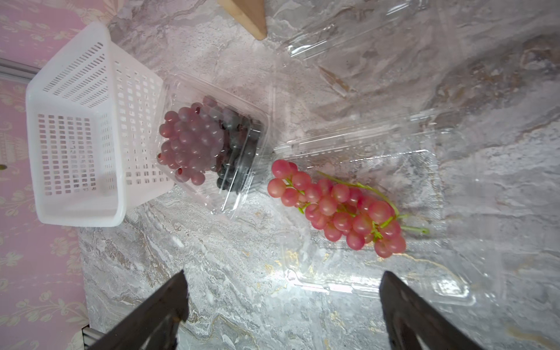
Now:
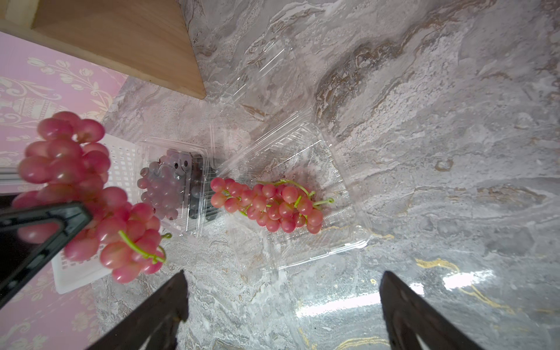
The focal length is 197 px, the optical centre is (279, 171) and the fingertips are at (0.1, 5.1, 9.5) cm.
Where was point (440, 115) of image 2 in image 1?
out of view
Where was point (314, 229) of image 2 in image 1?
[385, 254]
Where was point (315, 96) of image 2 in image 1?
[437, 89]
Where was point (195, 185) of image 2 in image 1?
[242, 156]
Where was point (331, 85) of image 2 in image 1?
[468, 80]
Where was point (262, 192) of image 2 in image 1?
[331, 192]
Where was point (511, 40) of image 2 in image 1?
out of view
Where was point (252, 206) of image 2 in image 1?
[314, 205]
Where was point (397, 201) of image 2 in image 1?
[509, 256]
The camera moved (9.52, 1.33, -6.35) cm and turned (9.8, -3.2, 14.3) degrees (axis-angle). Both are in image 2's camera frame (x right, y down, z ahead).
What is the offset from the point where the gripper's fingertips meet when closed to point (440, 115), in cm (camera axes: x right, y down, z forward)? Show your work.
Match in image 1: out of view, so can't triangulate
Depth by eye ≈ 19.4 cm
Right of the camera ≈ 15.8 cm
Down from the camera ≈ -5.2 cm
Offset = (right, down, depth) − fingertips = (15.8, -5.2, 19.4) − (0.1, 5.1, 9.5) = (15.7, -10.3, 9.9) cm
If I closed now, would that point be between the fingertips? no
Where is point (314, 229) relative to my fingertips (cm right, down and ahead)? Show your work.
Match in image 1: (385, 254)
Lens distortion: small
Without the rotation = (385, 254) rotated by (-9.8, 3.2, -14.3) degrees = (433, 266)
Disparity in x = 433 − 314 = 119 px
Pixels from centre = 433 − 279 = 154 px
Depth = (focal length × move right − pixels from centre × move ahead) ÷ disparity = (197 × 9.52 − 154 × (-6.35)) ÷ 119 = (1875.44 − (-977.9)) ÷ 119 = 2853.34 ÷ 119 = 24.0 cm
Right of the camera ≈ 4.3 cm
Down from the camera ≈ 6.6 cm
Offset = (right, down, depth) − fingertips = (4.3, 6.6, 24.0) − (0.1, 5.1, 9.5) = (4.2, 1.5, 14.5) cm
If I closed now, would that point be between the fingertips? no
